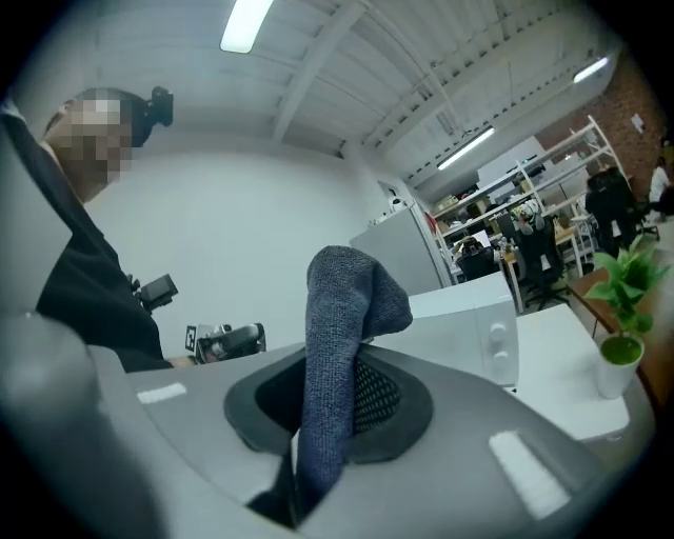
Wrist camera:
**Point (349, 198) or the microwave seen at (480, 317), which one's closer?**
microwave seen at (480, 317)

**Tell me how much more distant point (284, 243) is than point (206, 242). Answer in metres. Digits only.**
0.28

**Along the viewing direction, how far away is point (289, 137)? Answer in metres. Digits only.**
1.46

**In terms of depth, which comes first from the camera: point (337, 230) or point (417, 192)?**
point (337, 230)

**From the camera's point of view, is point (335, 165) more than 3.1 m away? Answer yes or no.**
No.

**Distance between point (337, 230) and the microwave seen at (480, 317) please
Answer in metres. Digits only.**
1.21

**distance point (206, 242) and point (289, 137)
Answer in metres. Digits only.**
1.51

